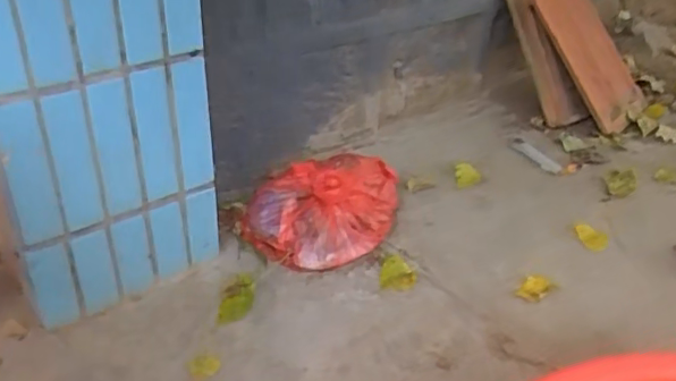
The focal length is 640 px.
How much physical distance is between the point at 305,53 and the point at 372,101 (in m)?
0.195

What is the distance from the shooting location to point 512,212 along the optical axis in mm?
1117

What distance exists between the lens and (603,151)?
1.262 metres

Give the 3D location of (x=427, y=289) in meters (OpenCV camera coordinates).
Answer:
(0.135, 0.150, 0.969)

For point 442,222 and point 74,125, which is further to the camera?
point 442,222

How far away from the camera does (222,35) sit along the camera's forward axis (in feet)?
3.244

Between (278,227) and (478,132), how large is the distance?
54.5 cm

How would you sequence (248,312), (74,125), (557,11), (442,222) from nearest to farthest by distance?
(74,125) → (248,312) → (442,222) → (557,11)

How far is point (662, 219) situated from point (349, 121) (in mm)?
576

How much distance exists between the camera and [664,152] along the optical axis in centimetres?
127.2

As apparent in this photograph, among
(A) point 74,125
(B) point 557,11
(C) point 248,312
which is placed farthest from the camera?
(B) point 557,11

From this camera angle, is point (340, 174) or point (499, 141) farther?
point (499, 141)

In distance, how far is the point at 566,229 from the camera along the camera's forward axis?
1072mm

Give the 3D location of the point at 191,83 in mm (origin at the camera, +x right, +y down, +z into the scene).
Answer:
(-195, -142, 849)

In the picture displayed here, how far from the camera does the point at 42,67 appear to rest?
1000 millimetres

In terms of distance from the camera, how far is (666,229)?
3.482 ft

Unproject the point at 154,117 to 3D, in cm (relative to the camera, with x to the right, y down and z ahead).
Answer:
(-23.8, -9.5, 83.0)

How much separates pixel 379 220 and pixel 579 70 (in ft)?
1.909

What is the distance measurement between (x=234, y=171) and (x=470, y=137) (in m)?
0.501

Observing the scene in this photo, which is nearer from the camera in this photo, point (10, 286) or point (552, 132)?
point (10, 286)

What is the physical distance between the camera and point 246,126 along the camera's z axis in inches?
42.15

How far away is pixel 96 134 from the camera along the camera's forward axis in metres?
0.806

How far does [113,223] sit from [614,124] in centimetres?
99.8
